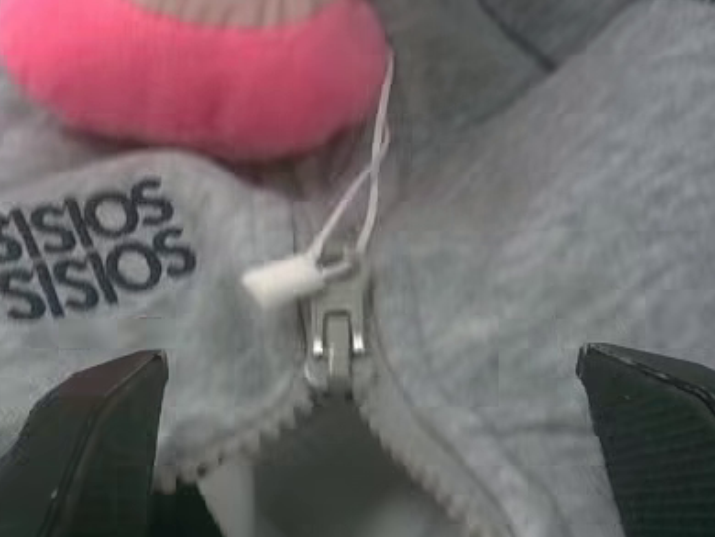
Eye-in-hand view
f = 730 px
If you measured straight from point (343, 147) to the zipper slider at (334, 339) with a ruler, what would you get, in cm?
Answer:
5.1 centimeters
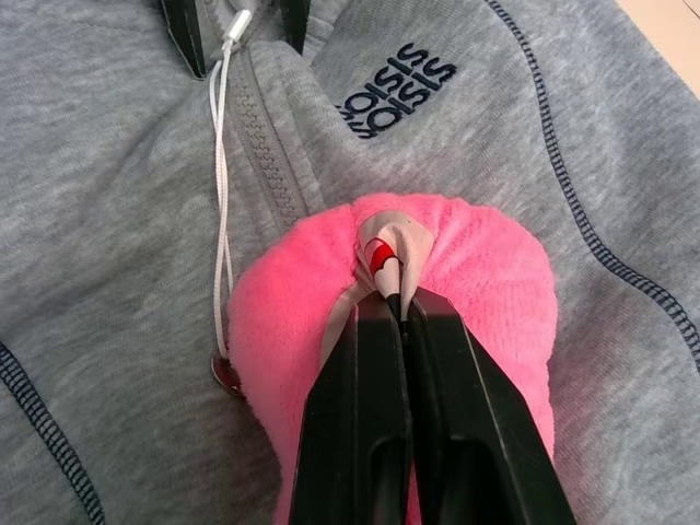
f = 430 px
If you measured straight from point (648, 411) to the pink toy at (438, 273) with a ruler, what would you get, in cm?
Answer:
7.1 centimeters
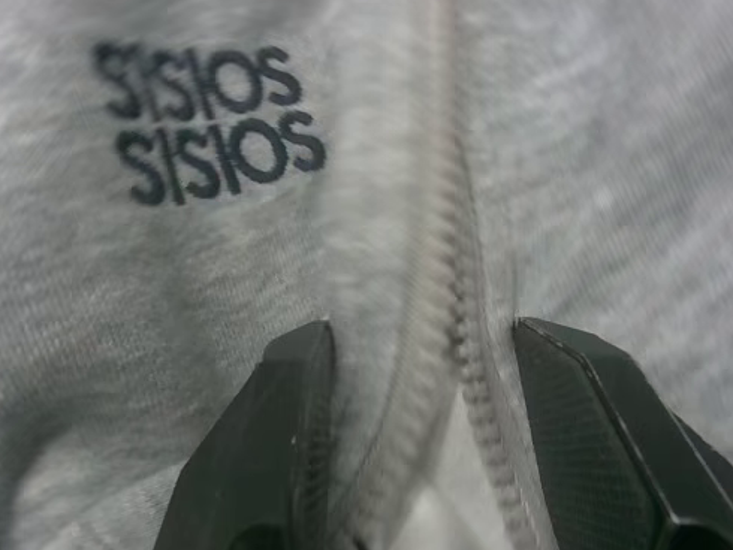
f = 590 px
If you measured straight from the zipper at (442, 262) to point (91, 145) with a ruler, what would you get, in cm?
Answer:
6.2 centimeters
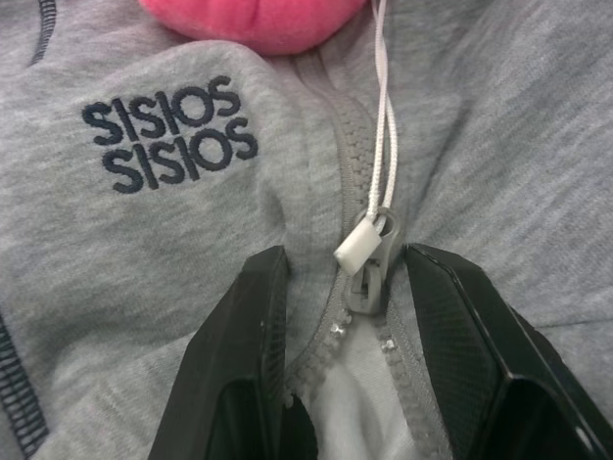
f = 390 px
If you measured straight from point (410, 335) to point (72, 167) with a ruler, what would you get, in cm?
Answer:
9.7 centimeters
